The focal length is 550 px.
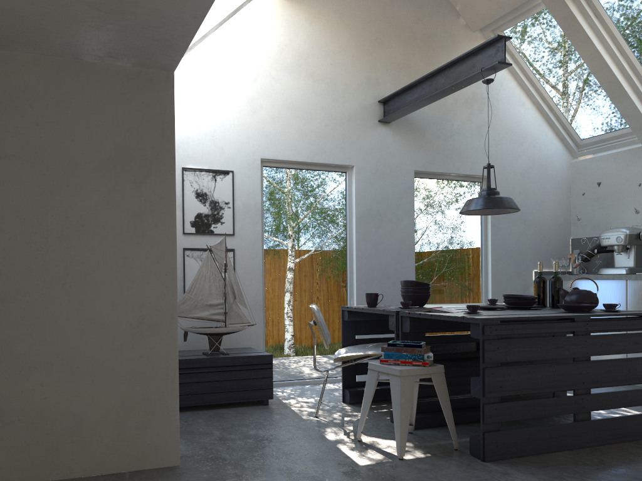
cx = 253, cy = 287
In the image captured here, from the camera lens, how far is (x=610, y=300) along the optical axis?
533 centimetres

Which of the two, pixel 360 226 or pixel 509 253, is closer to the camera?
pixel 360 226

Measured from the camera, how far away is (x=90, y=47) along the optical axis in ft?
8.63

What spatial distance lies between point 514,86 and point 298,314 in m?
3.58

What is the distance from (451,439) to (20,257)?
2724 millimetres

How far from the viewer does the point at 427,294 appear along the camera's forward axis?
4.25 m

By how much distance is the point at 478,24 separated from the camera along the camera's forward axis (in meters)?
5.73

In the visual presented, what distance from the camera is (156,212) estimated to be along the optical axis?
292 centimetres

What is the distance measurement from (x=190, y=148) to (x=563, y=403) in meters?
3.42

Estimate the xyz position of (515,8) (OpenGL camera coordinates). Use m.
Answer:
(2.62, 2.76, -5.42)

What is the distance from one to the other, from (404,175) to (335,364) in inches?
80.4

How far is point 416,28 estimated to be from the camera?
5.60 meters

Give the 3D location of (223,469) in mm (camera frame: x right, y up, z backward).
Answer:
(-168, -968, -2911)

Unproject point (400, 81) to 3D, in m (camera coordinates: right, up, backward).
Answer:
(1.51, 2.08, -5.54)

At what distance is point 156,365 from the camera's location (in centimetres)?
293

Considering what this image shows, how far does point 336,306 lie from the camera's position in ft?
17.8

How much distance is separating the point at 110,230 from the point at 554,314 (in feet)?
8.69

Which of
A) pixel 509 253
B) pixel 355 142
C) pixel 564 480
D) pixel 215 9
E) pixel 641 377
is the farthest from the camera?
pixel 509 253

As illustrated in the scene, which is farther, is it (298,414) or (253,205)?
(253,205)

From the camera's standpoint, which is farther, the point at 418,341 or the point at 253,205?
the point at 253,205

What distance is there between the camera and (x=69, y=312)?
2.78 metres

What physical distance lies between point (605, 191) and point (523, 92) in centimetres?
139

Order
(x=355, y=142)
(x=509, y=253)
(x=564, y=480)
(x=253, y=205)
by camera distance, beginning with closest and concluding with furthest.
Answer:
(x=564, y=480) < (x=253, y=205) < (x=355, y=142) < (x=509, y=253)
